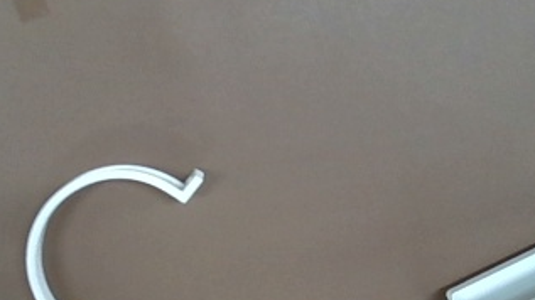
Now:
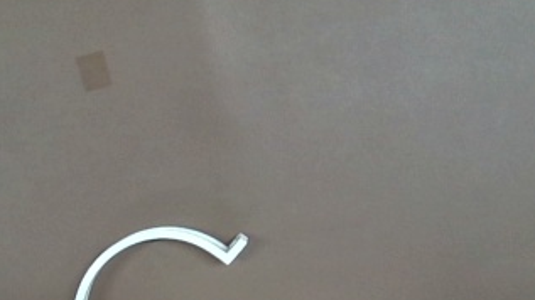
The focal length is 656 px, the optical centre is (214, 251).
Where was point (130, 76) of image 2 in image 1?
[69, 3]
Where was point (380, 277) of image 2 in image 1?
[342, 208]
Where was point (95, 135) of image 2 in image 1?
[35, 70]
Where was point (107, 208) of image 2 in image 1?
[54, 148]
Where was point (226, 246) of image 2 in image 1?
[182, 184]
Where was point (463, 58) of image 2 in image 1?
out of view
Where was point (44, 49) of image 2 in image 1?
out of view
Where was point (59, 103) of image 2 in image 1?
out of view
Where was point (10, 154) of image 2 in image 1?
out of view
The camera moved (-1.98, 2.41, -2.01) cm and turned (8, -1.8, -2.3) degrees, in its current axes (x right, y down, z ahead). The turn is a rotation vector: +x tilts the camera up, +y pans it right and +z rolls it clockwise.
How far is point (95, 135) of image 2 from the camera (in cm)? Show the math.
Match in image 1: (35, 70)
Lens distortion: small
With the camera's turn undone = (35, 70) rotated by (-8, 1.8, 2.3) degrees = (67, 160)
Shift in x = 67 − 95 = -28 px
Pixels from centre = 67 − 214 = -147 px
Depth = (focal length × move right − pixels from centre × move ahead) ÷ shift = (656 × (-1.98) − (-147) × (-2.01)) ÷ (-28) = (-1298.88 − 295.47) ÷ (-28) = -1594.35 ÷ (-28) = 56.9 cm
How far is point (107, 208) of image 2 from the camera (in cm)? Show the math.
Match in image 1: (54, 148)
Lens distortion: small
With the camera's turn undone = (54, 148) rotated by (-8, 1.8, 2.3) degrees = (80, 235)
Shift in x = 80 − 107 = -27 px
Pixels from centre = 80 − 214 = -134 px
Depth = (focal length × move right − pixels from centre × move ahead) ÷ shift = (656 × (-1.98) − (-134) × (-2.01)) ÷ (-27) = (-1298.88 − 269.34) ÷ (-27) = -1568.22 ÷ (-27) = 58.1 cm
